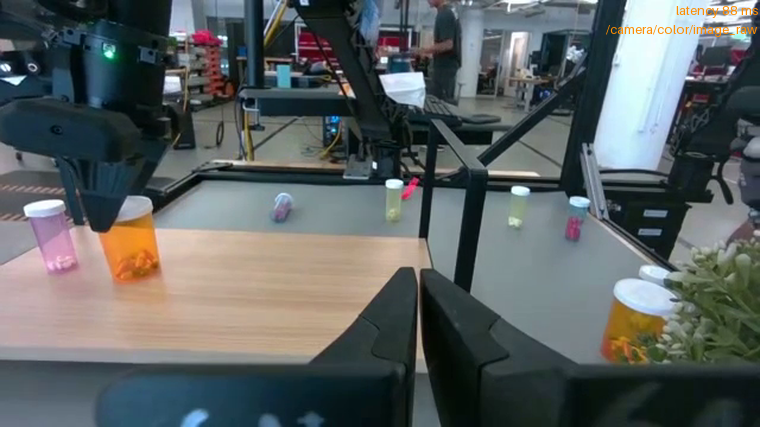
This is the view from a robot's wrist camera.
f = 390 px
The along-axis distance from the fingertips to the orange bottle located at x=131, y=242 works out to 216 mm.
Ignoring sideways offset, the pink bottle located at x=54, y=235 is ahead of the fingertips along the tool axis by 222 mm.
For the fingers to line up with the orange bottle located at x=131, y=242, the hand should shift 237 mm left.
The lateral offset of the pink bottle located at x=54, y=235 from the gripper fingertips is 311 mm left.
